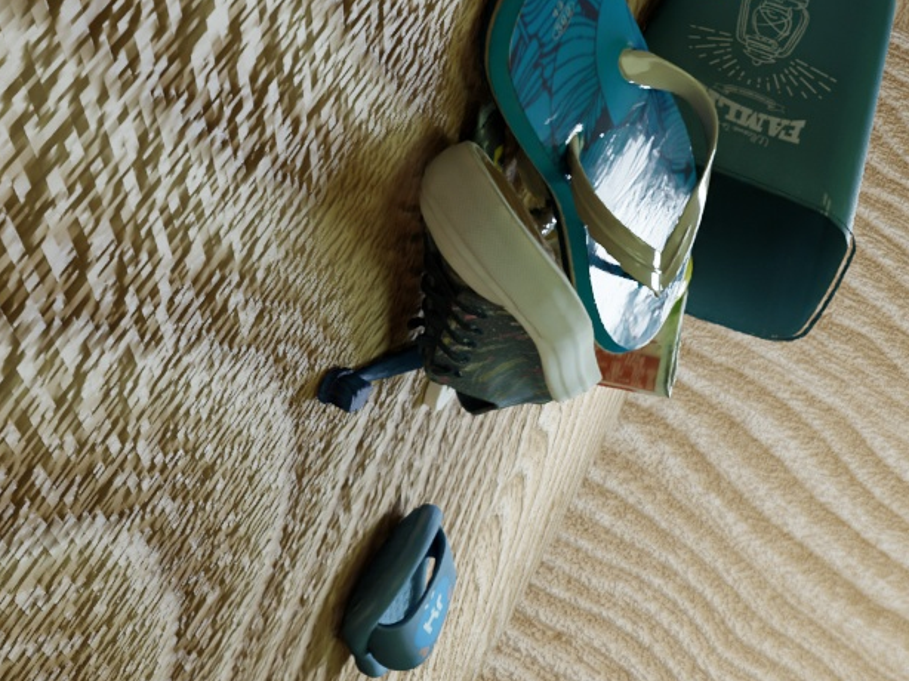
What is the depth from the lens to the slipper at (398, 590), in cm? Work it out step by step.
Edge pixels: (438, 507), (366, 675)
True size parallel to the image plane: about 12.6 cm
Size in pixels = sqrt((438 - 366)^2 + (675 - 507)^2) = 183 px
Focal length: about 1360 px
Distance from the camera = focal length * true size / size in pixels = 1360 * 12.6 / 183 = 93.6 cm
